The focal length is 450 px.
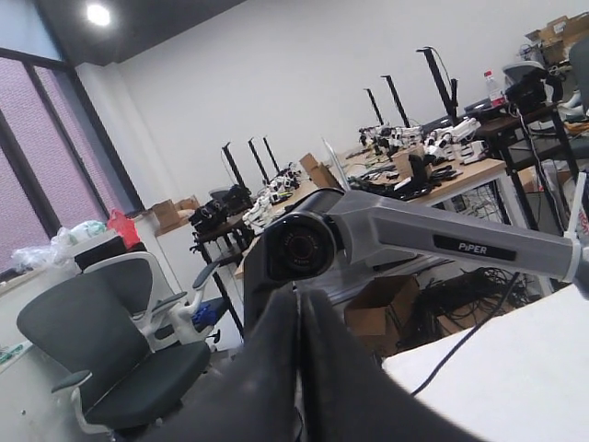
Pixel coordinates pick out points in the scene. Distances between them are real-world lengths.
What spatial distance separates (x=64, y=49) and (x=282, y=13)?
2.354m

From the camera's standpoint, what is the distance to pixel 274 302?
0.353 feet

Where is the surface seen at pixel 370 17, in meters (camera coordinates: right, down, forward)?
(0.782, -1.902, 4.718)

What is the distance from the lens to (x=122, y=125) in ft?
16.694

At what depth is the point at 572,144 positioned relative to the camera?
8.789 ft

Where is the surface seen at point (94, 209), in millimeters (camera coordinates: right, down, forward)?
(-1836, 93, 4127)

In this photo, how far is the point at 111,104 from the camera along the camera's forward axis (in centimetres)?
502.6

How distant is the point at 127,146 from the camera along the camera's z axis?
16.581ft

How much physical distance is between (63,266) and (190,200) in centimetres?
231.3

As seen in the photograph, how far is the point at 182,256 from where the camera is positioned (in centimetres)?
471.6

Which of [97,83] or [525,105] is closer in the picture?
[525,105]

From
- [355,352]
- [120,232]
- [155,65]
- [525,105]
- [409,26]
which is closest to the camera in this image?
[355,352]

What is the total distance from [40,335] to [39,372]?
0.572ft

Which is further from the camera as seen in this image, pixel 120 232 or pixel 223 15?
pixel 223 15

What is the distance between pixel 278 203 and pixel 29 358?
1635 mm

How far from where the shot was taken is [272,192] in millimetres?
2817

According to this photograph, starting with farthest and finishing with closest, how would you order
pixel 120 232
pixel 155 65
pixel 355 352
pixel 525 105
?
pixel 155 65 > pixel 120 232 > pixel 525 105 > pixel 355 352

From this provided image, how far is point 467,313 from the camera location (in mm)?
1949

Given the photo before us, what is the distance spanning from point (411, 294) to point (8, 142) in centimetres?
311.5

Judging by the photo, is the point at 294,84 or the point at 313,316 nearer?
the point at 313,316

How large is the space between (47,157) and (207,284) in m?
2.016

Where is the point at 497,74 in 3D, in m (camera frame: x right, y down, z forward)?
(2.043, -1.266, 4.582)

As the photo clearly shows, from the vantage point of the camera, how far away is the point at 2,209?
313.6 centimetres
